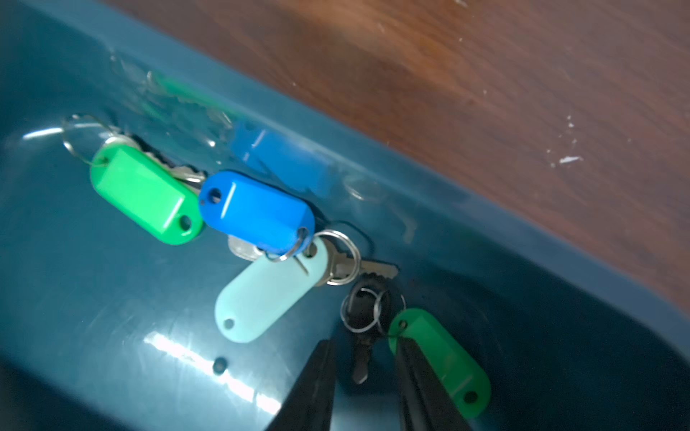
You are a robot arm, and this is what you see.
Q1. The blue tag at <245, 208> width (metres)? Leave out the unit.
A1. 0.022

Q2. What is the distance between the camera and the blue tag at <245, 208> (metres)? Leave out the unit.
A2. 0.092

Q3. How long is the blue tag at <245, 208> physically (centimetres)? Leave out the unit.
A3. 4.6

